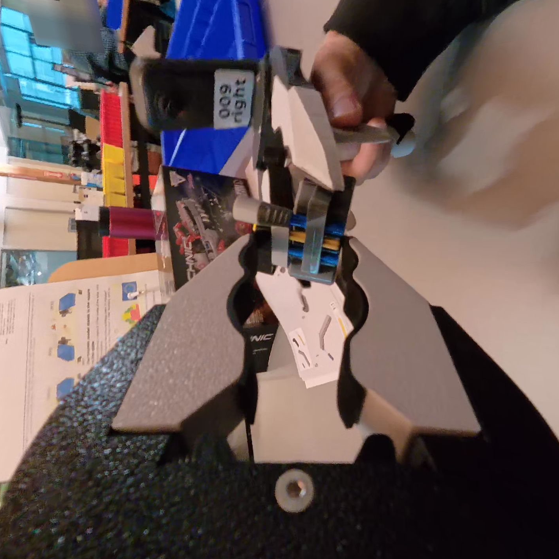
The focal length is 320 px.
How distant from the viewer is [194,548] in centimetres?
4.5

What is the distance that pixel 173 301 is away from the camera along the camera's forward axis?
9.7 cm

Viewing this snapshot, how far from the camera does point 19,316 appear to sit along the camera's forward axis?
20.79 inches

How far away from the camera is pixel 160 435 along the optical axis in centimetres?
6.4

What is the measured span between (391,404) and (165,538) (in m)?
0.045

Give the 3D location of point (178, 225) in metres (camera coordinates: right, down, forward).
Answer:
(-0.140, -0.076, 0.454)

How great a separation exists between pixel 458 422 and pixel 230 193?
1.645ft

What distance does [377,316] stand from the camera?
0.089 meters

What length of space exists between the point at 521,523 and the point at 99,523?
0.210 feet

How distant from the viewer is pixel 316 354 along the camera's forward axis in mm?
387

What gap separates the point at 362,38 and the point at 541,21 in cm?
10.7

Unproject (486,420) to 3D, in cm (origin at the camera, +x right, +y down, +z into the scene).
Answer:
(4.2, 2.9, 6.2)

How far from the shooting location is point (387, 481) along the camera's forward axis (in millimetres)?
51

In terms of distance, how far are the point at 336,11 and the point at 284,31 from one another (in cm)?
28.0

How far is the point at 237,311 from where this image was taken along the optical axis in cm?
9.9

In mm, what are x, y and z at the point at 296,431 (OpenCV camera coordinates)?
(25, 204, 430)

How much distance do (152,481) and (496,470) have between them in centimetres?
5.9

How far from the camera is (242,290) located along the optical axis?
103mm
